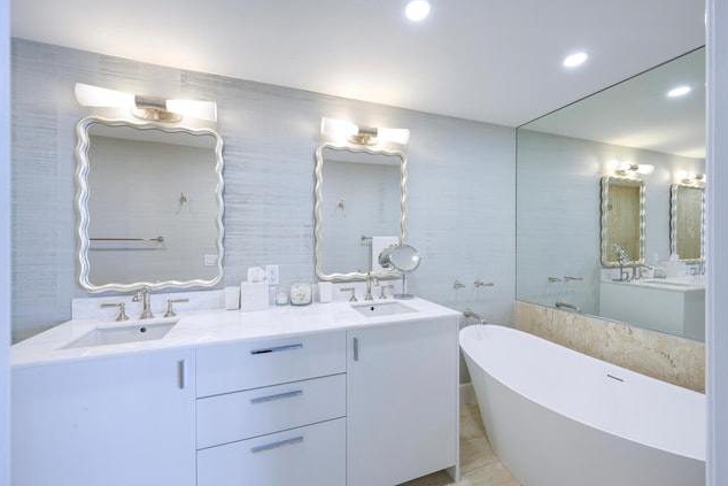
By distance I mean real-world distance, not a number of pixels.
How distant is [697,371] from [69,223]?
11.5 feet

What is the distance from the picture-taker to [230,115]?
1819 mm

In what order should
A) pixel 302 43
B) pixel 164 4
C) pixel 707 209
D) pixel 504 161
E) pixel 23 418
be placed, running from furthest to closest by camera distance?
pixel 504 161 > pixel 302 43 > pixel 164 4 > pixel 23 418 > pixel 707 209

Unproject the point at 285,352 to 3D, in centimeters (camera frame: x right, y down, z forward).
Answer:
(-37, 51, 134)

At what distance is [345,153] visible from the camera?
6.83 feet

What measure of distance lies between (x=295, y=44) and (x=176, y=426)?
190cm

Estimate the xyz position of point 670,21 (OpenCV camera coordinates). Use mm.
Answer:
(1451, -1050, 1367)

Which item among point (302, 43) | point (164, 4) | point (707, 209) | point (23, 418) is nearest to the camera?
point (707, 209)

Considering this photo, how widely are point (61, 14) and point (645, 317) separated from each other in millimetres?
3686

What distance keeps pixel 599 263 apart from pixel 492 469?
1.80m

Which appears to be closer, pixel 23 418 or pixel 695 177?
pixel 23 418

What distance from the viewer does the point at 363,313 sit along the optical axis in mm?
1930

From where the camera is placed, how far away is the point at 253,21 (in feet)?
4.55

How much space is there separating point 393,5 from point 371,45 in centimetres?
27

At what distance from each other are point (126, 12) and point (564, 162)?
10.3ft

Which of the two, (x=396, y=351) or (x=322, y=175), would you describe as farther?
(x=322, y=175)

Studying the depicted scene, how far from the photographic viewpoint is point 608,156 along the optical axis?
7.65ft

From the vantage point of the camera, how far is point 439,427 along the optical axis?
163cm

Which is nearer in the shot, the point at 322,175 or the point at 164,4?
the point at 164,4

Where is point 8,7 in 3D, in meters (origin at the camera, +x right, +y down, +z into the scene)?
(-0.45, -0.30, 0.36)

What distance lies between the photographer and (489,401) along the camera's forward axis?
1.77 m

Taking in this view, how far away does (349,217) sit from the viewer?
6.85 ft

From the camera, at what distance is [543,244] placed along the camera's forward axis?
8.57 ft
